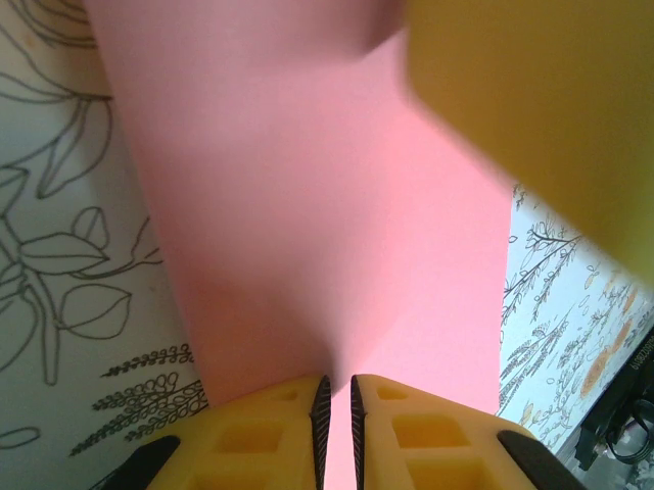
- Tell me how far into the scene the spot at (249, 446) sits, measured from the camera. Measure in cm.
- 7.0 centimeters.
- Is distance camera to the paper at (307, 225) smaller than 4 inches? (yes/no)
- Yes.
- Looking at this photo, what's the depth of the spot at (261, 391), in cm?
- 8.0 centimeters.
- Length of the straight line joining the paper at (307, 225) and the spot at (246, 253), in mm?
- 13 millimeters.
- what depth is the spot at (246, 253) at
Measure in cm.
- 6.8 centimeters.
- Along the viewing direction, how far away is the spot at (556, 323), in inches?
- 7.3 inches.
